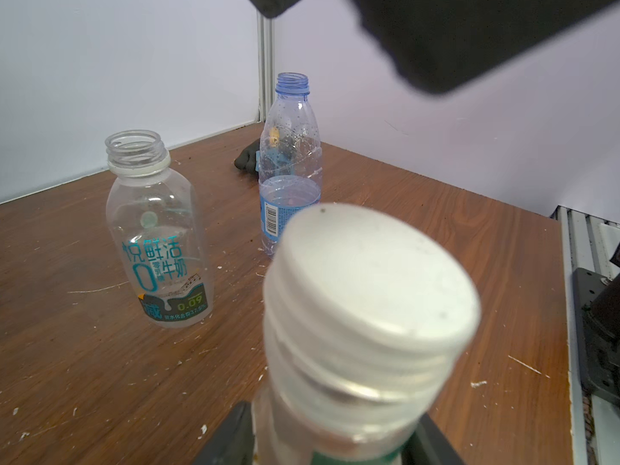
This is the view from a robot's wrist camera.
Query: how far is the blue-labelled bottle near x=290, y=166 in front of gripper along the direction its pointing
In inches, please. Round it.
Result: 9 in
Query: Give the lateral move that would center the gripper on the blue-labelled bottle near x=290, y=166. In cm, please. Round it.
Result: left by 3 cm
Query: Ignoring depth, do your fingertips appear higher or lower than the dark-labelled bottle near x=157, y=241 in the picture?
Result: lower
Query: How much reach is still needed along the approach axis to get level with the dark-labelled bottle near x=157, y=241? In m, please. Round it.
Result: 0.14 m
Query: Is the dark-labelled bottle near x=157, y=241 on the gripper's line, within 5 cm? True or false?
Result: false
